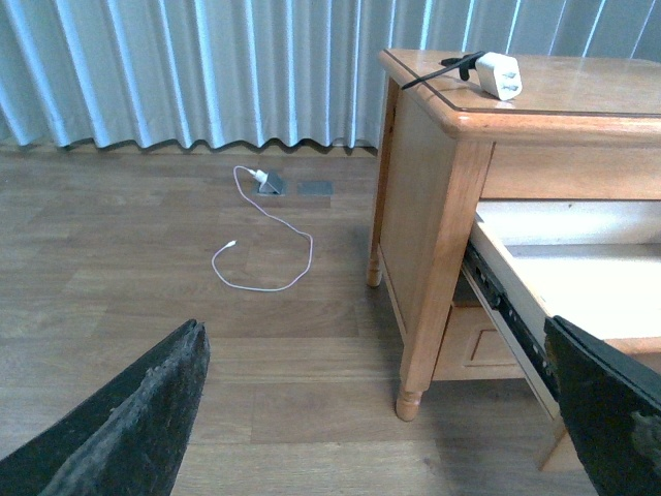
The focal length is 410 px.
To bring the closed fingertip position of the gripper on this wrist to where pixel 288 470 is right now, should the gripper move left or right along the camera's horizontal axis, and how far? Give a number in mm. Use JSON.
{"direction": "left", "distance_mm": 71}

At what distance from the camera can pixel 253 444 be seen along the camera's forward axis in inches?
25.39

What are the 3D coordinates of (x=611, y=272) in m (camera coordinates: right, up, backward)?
(0.362, -0.023, -0.525)

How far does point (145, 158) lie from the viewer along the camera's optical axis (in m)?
1.654

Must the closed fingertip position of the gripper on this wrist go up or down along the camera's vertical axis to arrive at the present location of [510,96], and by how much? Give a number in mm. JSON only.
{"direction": "up", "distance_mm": 179}

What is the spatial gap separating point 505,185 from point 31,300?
1.009m

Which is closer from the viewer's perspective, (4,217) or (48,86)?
(4,217)

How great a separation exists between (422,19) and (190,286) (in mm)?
1285

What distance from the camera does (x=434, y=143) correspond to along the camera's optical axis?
468 mm

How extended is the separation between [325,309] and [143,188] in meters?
0.889

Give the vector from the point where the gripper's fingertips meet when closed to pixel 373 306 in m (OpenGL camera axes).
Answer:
(0.088, -0.096, -0.830)

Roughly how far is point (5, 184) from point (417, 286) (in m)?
1.566

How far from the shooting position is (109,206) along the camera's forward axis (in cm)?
130.9

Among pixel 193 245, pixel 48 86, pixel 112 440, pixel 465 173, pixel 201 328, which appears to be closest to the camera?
pixel 112 440

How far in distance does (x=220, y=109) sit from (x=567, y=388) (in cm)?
176.4

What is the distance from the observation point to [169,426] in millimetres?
82

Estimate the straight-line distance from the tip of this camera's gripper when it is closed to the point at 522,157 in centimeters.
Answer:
37.8

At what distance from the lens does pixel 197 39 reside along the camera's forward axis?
1.467 m

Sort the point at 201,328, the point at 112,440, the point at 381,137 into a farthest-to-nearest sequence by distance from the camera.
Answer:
the point at 381,137 > the point at 201,328 > the point at 112,440

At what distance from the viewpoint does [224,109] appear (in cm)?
166.7

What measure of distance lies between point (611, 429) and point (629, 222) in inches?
23.95

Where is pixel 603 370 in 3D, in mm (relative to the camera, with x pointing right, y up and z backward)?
(53, -22, -79)

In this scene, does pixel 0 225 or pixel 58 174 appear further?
pixel 58 174

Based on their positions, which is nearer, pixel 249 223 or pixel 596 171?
pixel 596 171

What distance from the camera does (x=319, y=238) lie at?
1.178 m

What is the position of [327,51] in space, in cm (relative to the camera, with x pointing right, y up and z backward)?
(-0.9, 77.2, -155.9)

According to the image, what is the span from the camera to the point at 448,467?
2.024 feet
